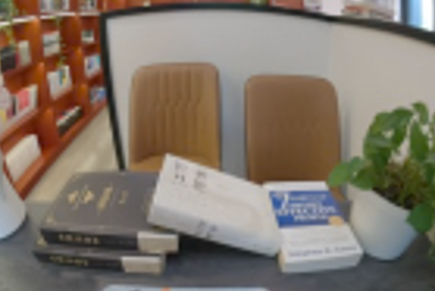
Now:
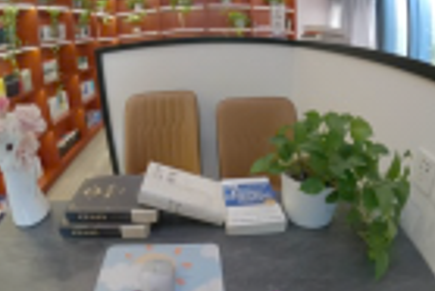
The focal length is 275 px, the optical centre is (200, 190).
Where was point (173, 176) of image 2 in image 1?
[201, 179]
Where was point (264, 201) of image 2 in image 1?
[328, 221]
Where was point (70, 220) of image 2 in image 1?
[48, 240]
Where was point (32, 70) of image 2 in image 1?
[31, 42]
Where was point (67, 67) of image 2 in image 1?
[70, 39]
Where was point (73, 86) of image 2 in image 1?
[76, 59]
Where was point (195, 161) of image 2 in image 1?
[214, 146]
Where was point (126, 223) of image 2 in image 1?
[130, 252]
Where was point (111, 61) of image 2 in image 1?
[117, 27]
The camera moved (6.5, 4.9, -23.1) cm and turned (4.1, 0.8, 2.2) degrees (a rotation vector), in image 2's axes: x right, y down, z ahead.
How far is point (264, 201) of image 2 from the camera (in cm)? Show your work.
Same point in image 1: (328, 221)
Lens distortion: too large to triangulate
Depth by eye ≈ 67.9 cm
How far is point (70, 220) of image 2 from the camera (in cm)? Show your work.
Same point in image 1: (48, 240)
Lens distortion: too large to triangulate
Depth by eye ≈ 62.7 cm
